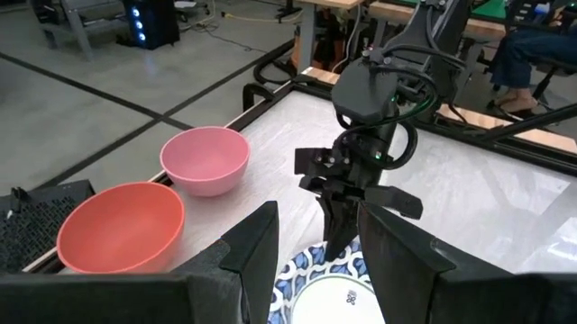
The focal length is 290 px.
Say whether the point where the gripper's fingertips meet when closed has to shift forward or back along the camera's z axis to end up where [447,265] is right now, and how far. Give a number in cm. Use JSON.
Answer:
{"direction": "back", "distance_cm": 4.9}

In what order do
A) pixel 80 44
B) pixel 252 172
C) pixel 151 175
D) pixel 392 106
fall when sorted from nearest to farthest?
1. pixel 392 106
2. pixel 252 172
3. pixel 151 175
4. pixel 80 44

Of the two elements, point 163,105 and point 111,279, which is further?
point 163,105

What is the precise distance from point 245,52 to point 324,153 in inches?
154.37

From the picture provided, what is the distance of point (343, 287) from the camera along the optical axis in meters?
0.372

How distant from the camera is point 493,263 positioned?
0.450 m

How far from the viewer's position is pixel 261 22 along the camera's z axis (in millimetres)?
5077

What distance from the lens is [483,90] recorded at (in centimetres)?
279.4

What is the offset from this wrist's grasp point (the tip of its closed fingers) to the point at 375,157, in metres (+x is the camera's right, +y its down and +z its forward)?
(0.087, -0.028, 0.229)

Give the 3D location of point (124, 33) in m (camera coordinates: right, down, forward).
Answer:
(-2.286, -1.808, 3.962)

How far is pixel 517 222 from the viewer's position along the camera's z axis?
1.714ft

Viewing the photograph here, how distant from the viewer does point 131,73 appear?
315.7cm

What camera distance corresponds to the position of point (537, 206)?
56.0 cm

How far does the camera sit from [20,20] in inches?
171.40

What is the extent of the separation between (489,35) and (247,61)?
2.629 m

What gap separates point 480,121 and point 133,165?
2.005 meters

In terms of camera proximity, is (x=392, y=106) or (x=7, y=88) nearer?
(x=392, y=106)

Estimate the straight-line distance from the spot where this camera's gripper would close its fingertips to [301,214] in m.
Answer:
0.401

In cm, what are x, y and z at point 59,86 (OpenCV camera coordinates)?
(-226.0, -76.7, 281.5)

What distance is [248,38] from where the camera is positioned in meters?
4.362

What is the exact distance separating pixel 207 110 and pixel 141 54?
1.726 meters

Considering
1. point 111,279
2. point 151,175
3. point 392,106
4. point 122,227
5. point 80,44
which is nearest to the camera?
point 111,279

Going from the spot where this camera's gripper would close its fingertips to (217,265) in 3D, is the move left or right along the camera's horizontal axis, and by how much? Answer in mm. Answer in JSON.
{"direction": "left", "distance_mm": 26}

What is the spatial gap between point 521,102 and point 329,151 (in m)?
2.508

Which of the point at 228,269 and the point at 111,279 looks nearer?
the point at 111,279

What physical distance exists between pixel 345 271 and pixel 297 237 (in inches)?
4.37

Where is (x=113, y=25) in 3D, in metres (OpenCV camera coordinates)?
(-2.306, -1.809, 3.730)
